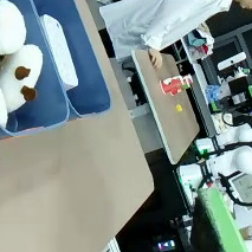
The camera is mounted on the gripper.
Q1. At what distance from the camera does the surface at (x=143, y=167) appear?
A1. approx. 114.3 cm

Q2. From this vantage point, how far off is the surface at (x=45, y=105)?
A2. approx. 60.5 cm

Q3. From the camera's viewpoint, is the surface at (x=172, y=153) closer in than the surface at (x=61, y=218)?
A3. no

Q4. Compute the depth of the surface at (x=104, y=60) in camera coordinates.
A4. approx. 112.2 cm

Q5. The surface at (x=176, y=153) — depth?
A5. approx. 209.7 cm

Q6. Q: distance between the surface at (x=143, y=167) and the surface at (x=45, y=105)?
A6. approx. 57.8 cm

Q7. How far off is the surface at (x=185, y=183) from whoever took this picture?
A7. approx. 208.2 cm

